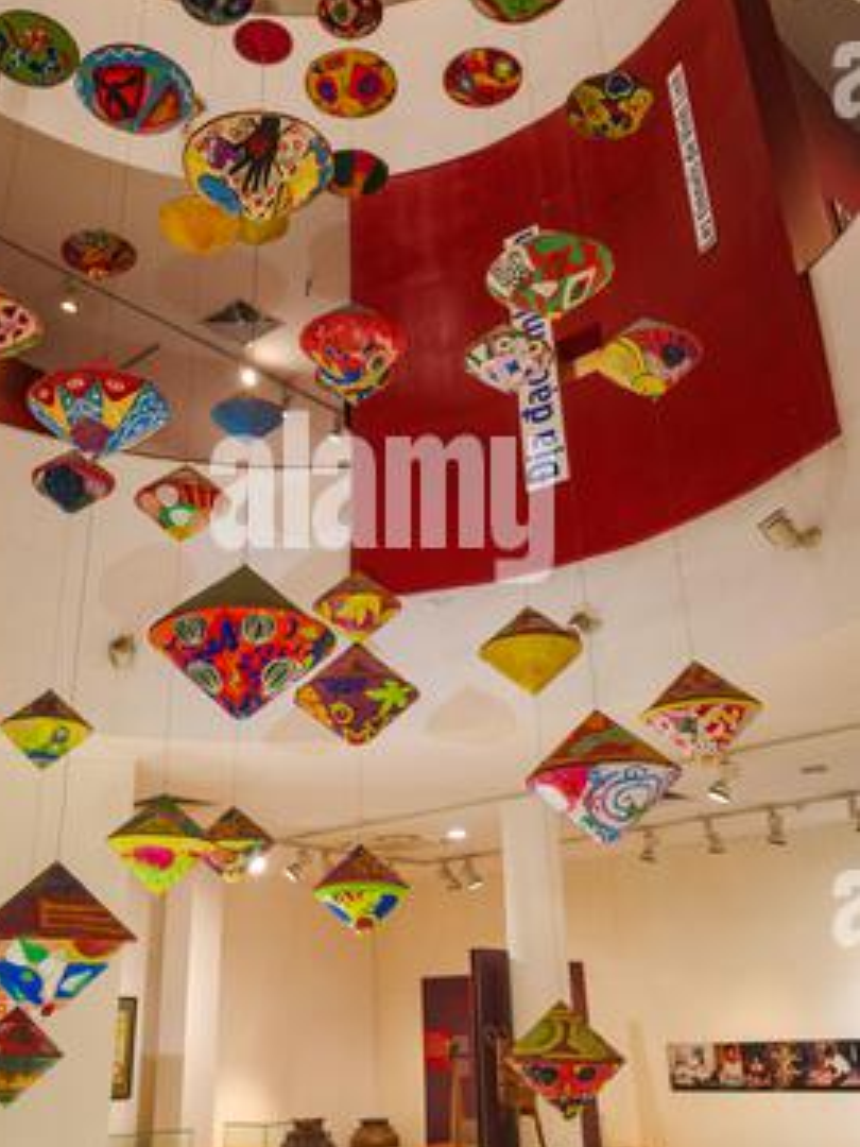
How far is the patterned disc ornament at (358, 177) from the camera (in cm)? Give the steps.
Edge pixels: (330, 176), (389, 175)
Physical span ≈ 34.9 cm
Span in pixels = √((389 - 330)² + (176 - 175)²) = 59 px
Focal length ≈ 1130 px
Depth = focal length × physical span / span in pixels = 1130 × 34.9 / 59 = 668.4 cm
